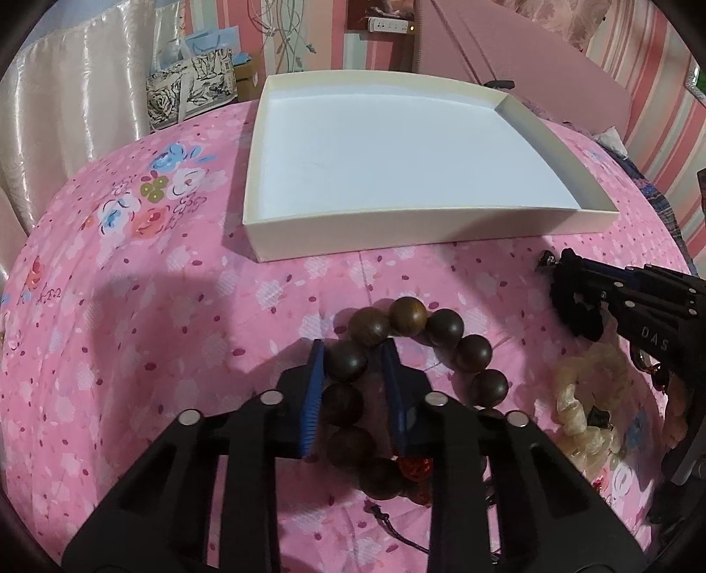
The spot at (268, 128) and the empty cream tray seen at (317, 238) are fifteen centimetres apart.
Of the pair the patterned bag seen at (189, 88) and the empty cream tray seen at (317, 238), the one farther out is the patterned bag.
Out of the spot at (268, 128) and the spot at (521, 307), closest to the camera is the spot at (521, 307).
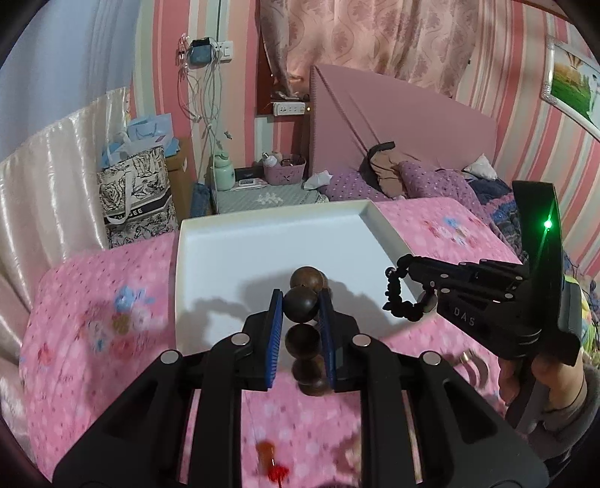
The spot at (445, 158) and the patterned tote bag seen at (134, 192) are one hundred seventy-seven centimetres apart.
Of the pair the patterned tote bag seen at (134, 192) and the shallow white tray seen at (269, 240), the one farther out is the patterned tote bag.
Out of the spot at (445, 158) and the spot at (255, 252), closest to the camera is the spot at (255, 252).
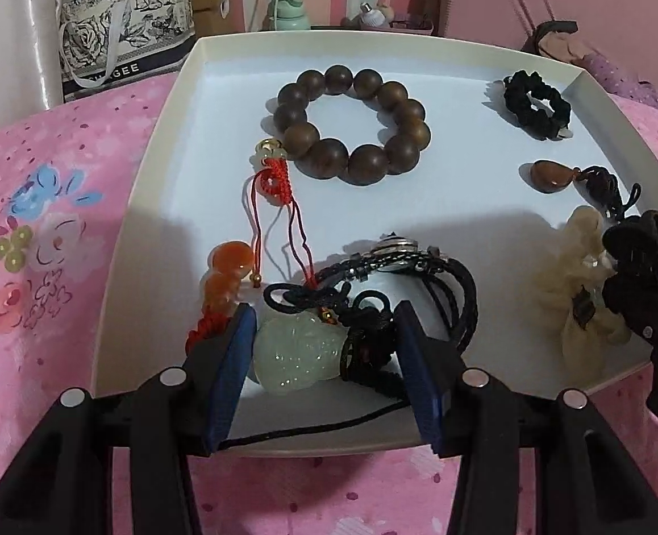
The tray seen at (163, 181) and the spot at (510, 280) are seventeen centimetres apart.
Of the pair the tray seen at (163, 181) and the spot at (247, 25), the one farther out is the spot at (247, 25).
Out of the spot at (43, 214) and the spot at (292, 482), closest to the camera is the spot at (292, 482).
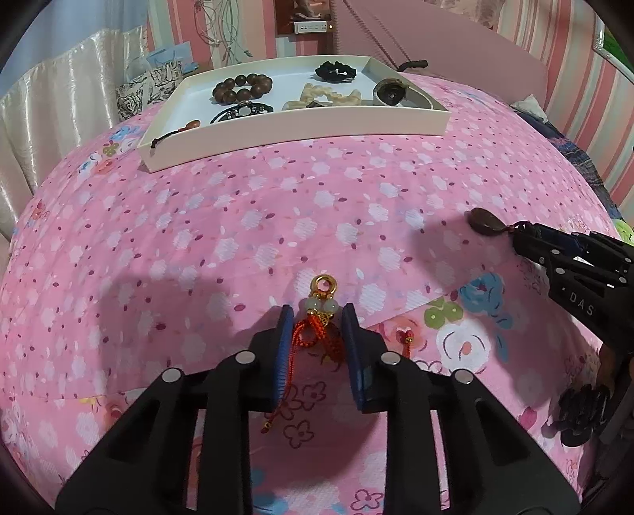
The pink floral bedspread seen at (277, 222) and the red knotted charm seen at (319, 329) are eight centimetres apart.
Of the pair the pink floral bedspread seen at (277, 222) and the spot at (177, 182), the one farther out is the spot at (177, 182).
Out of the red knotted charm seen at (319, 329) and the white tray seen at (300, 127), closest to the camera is the red knotted charm.
